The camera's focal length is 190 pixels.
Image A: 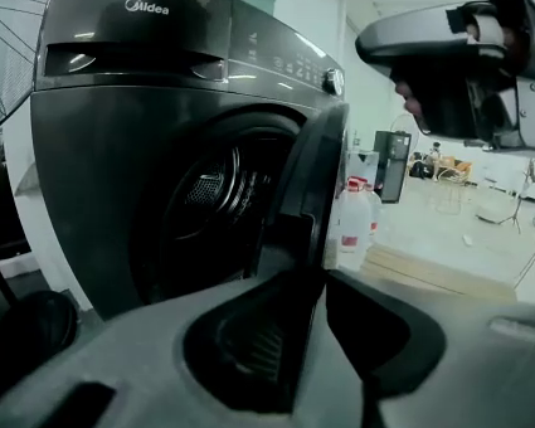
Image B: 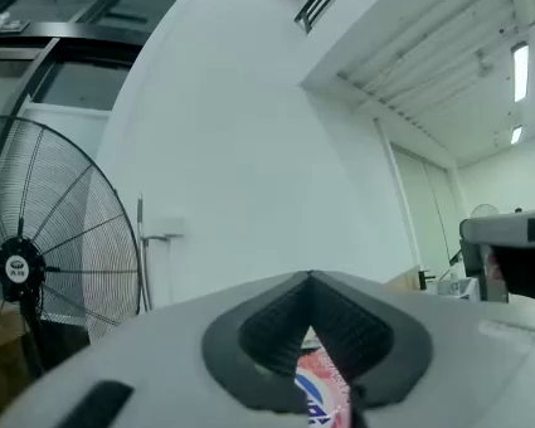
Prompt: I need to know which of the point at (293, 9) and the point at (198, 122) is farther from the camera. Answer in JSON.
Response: {"estimate": "point at (293, 9)"}

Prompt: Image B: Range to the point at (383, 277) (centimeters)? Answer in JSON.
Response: {"estimate_cm": 130.3}

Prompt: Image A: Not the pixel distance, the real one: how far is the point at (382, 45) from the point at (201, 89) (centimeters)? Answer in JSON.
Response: {"estimate_cm": 18.8}

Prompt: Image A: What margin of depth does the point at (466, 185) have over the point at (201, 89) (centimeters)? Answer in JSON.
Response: {"estimate_cm": 292.6}

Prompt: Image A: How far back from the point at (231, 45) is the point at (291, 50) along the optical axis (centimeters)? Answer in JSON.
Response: {"estimate_cm": 5.8}

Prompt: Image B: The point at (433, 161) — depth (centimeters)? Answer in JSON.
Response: {"estimate_cm": 297.4}

